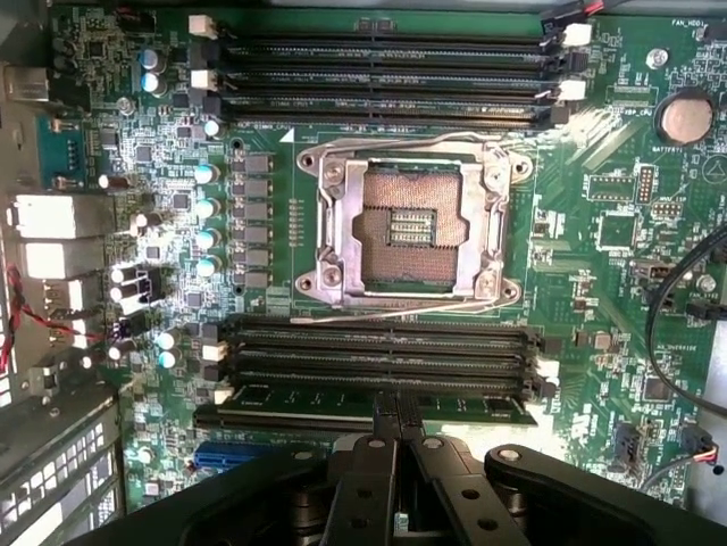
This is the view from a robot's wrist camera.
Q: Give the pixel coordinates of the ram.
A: (306, 399)
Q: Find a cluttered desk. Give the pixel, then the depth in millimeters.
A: There isn't a cluttered desk in this view.
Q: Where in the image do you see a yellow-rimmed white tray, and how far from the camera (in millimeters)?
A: I can't tell, because I don't see any yellow-rimmed white tray.
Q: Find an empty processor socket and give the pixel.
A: (409, 228)
